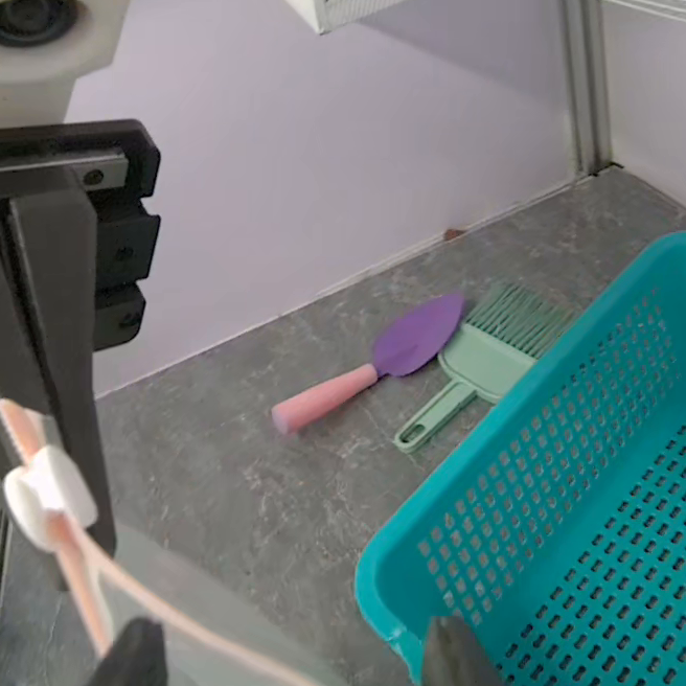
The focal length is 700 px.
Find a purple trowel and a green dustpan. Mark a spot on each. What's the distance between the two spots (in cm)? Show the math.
Purple trowel: at (409, 344), depth ≈ 66.4 cm
Green dustpan: at (513, 326), depth ≈ 63.2 cm
Gap in the image plane ≈ 9.0 cm
Depth gap = 66.4 - 63.2 = 3.2 cm
Straight-line distance = √(gap in the image plane² + depth gap²) = √(9.0² + 3.2²) = 9.6 cm
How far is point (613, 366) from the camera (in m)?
0.481
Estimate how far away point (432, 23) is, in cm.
71.6
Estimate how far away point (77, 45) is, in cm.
12.9
